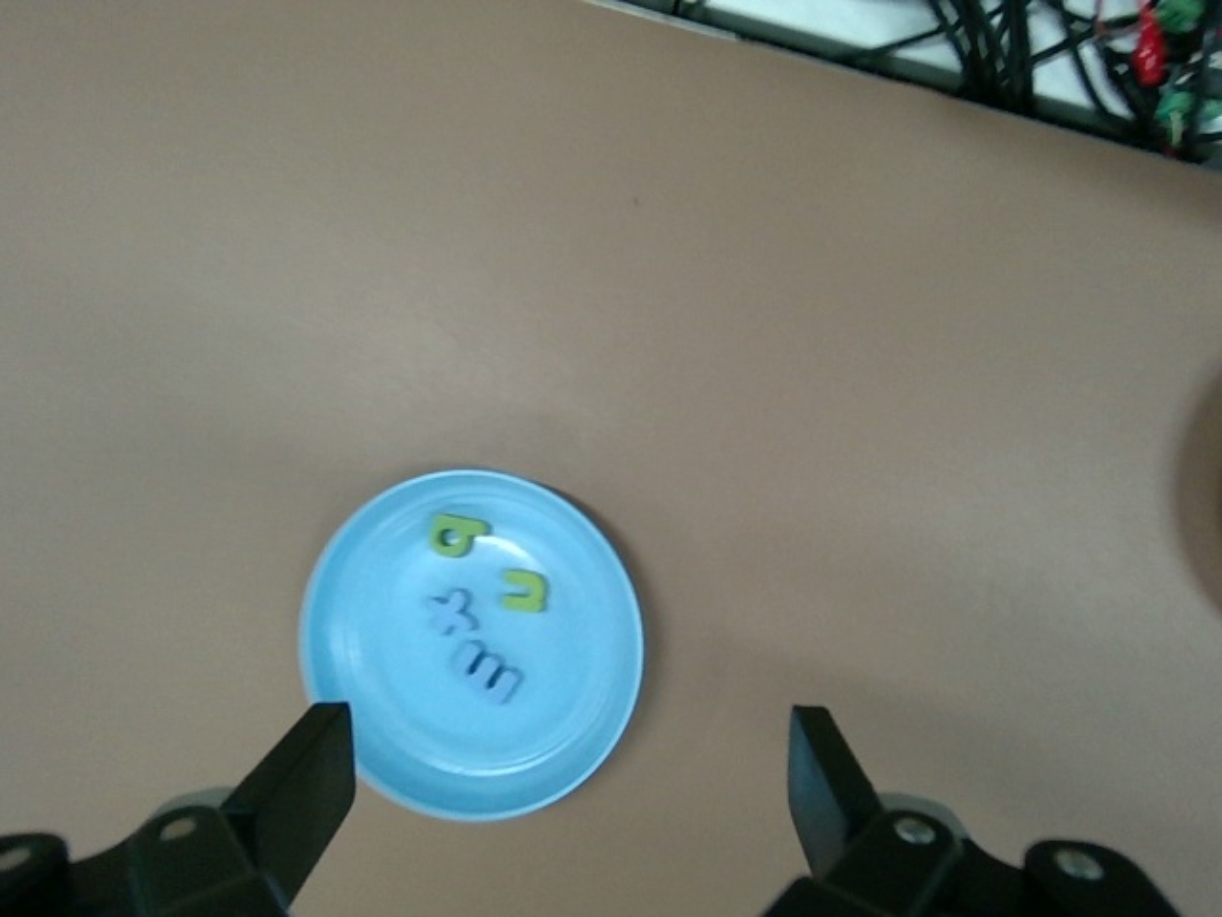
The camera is 43.2 centimetres above the table.
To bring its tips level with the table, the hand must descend 27.0 centimetres.
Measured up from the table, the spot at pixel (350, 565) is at 1.6 centimetres.
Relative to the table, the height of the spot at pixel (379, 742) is 1.5 centimetres.
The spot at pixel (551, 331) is 0.0 centimetres above the table.
